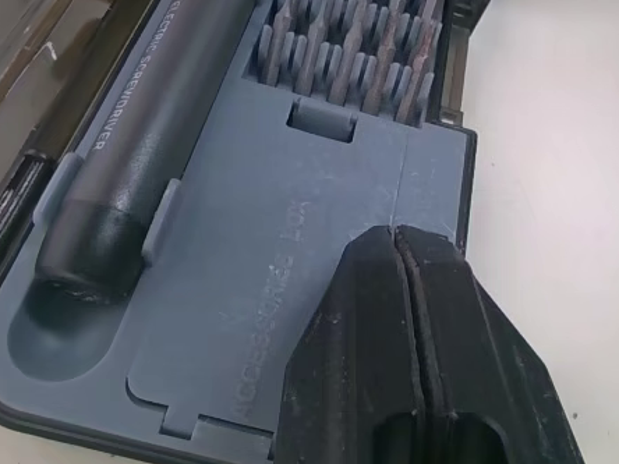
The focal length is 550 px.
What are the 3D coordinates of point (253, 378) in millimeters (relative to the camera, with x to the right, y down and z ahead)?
(-9, 24, 91)

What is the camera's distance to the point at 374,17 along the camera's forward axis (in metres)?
0.127

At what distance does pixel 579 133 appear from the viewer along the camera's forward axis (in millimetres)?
146

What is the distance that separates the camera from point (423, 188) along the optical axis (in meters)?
0.111

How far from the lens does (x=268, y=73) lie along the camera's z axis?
0.119m

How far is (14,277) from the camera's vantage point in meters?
0.092

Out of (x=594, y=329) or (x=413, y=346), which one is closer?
(x=413, y=346)

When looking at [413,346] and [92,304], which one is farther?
[92,304]

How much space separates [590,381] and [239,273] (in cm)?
7.9

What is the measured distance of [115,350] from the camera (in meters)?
0.090

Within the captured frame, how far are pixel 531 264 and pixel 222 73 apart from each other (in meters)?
0.082

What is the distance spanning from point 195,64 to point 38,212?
0.040 metres

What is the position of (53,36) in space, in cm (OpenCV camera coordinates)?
(-5.6, -4.3, 12.1)

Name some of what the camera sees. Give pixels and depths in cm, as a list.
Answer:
- dark driver handle [162,98]: 10.2 cm

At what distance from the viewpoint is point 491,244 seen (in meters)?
0.126

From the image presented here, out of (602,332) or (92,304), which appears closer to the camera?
(92,304)

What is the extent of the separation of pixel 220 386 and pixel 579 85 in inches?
5.19

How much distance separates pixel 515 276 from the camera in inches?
4.86
